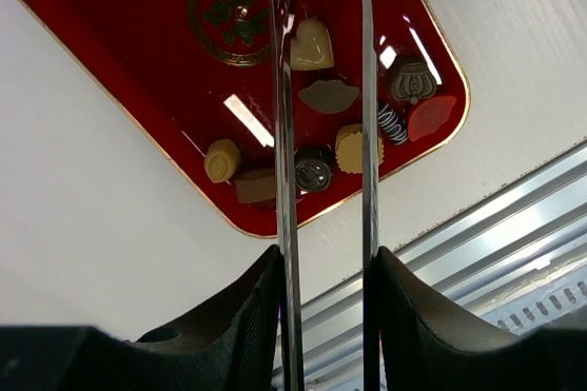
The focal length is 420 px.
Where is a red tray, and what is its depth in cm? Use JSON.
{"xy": [126, 8], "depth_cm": 22.1}
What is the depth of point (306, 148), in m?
0.256
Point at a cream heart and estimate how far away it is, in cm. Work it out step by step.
Pixel: (311, 53)
Edges: (311, 18), (311, 70)
Span in the image = 70 - 18 = 52 px
Physical span: about 2.6 cm
Distance from the camera = focal length * physical span / span in the image = 420 * 2.6 / 52 = 21.0 cm
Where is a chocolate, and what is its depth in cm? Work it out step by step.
Pixel: (412, 82)
Edges: (387, 81), (435, 81)
Span in the image = 435 - 387 = 48 px
Physical span: about 2.6 cm
Distance from the camera = focal length * physical span / span in the image = 420 * 2.6 / 48 = 22.8 cm
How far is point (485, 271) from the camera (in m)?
0.308
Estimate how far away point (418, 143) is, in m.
0.243
